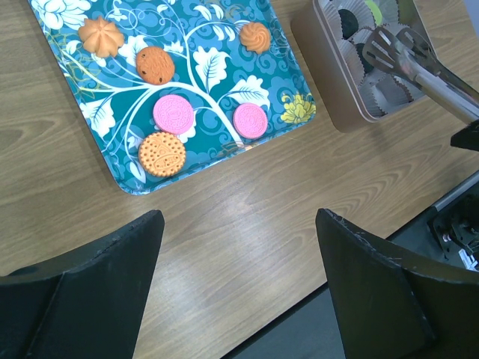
Best lateral move for the gripper to line up with the orange cookie at [162, 153]: left.
For the orange cookie at [162, 153] versus the teal flower-print tray at [220, 76] in the camera frame, the vertical direction is down.
The gripper lines up with the teal flower-print tray at [220, 76] by moving to the left.
